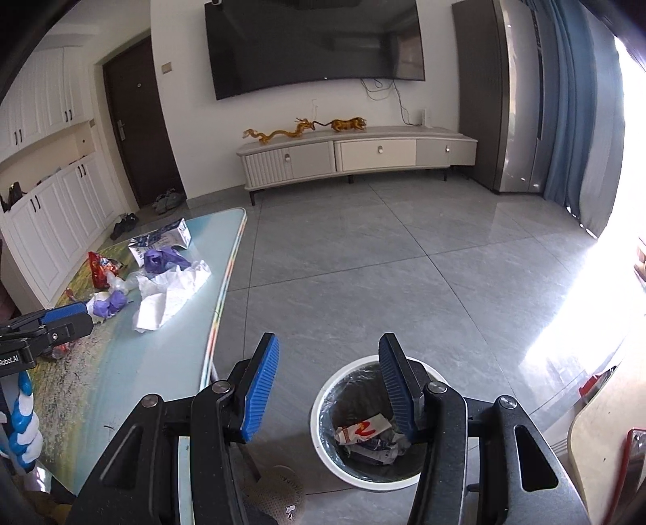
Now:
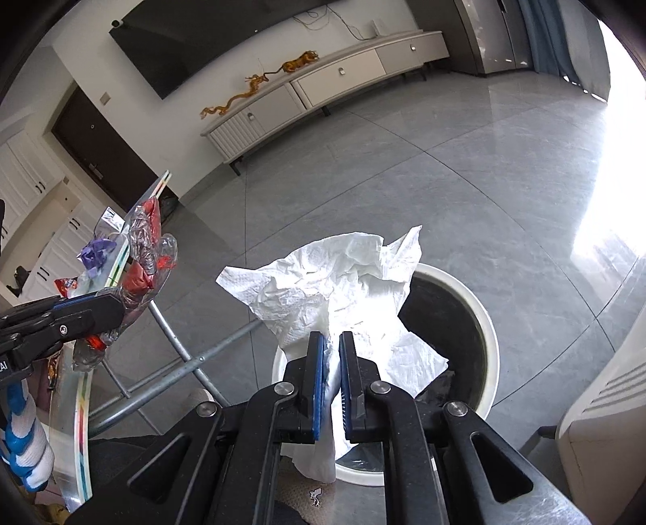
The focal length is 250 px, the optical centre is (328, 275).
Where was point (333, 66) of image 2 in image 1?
[375, 142]
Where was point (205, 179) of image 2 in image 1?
[218, 193]
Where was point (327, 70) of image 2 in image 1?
[368, 143]
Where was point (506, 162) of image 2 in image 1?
[490, 285]
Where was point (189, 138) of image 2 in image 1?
[222, 148]
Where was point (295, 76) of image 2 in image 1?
[340, 137]
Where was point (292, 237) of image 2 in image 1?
[298, 292]
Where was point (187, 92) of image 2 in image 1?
[240, 104]
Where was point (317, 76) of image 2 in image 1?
[358, 145]
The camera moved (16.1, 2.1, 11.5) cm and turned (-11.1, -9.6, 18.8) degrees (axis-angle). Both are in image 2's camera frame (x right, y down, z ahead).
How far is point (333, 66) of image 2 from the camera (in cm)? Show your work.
Same point in image 1: (375, 142)
Lens distortion: too large to triangulate
Depth ~ 111.7 cm
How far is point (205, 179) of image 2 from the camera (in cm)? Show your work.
Same point in image 1: (218, 193)
Lens distortion: too large to triangulate
Depth ~ 170.0 cm
